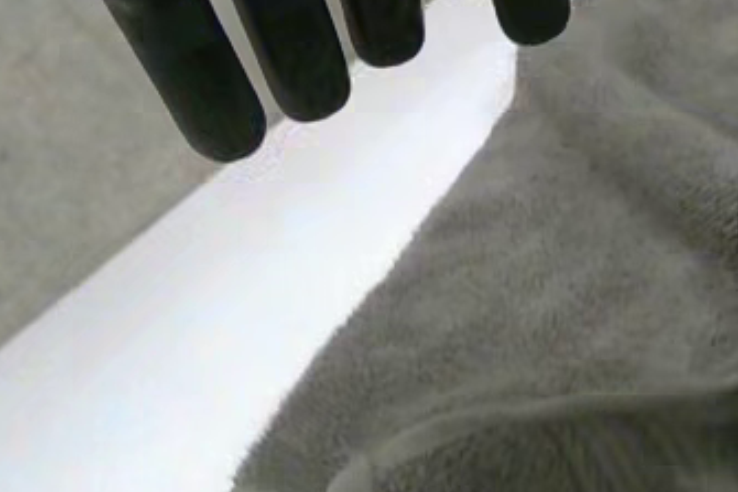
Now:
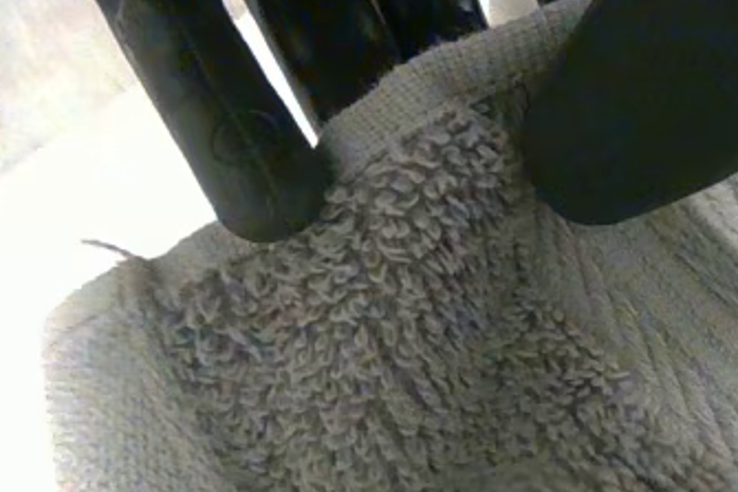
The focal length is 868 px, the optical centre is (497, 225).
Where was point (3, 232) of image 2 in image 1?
[143, 283]
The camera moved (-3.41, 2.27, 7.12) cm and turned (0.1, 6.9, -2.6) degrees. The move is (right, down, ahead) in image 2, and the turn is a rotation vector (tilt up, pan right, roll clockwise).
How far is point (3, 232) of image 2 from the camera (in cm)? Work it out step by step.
Same point in image 1: (143, 283)
Lens distortion: small
With the camera's turn undone = (143, 283) rotated by (-0.1, -6.9, 2.6) degrees = (12, 268)
Shift in y = 268 - 232 = 36 px
Pixels from centre = 268 - 225 = 43 px
Depth = (focal length * move down - pixels from centre * move ahead) / shift = (868 * 2.27 - 43 * 7.12) / 36 = (1970.36 - 306.16) / 36 = 1664.2 / 36 = 46.2 cm
